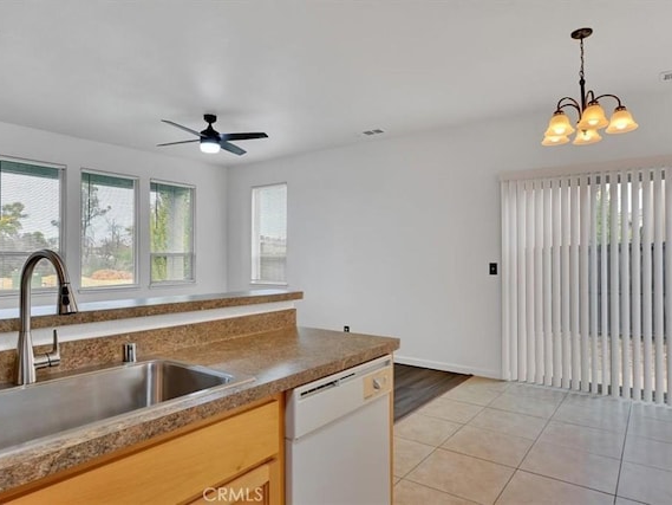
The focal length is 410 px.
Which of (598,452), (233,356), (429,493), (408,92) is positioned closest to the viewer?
(233,356)

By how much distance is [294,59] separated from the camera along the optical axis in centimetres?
306

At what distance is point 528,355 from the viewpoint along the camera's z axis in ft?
13.2

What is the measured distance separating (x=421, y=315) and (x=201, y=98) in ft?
10.6

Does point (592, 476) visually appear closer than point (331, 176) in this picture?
Yes

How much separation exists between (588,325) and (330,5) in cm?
339

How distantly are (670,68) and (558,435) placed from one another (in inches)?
113

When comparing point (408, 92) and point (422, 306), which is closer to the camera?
point (408, 92)

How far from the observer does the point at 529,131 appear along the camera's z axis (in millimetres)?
4132

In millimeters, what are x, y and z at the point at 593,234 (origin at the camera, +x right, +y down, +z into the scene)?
(2331, -160, 3709)

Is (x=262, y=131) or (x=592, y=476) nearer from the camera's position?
(x=592, y=476)

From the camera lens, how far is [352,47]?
9.44ft

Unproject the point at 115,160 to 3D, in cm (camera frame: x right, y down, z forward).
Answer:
(-291, -121, 552)

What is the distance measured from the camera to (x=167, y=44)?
284cm

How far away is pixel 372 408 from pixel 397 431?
4.86ft

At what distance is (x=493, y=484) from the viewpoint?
7.55 ft

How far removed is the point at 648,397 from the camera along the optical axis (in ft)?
11.3

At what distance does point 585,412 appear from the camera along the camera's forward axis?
331cm

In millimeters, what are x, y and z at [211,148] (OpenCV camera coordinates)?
(-1245, -1045, 4192)

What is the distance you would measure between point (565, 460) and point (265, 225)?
16.6 feet

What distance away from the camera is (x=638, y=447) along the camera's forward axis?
8.84 ft

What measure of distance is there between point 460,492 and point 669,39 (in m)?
3.14

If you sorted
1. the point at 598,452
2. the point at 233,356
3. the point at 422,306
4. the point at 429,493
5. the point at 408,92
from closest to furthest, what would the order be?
the point at 233,356
the point at 429,493
the point at 598,452
the point at 408,92
the point at 422,306
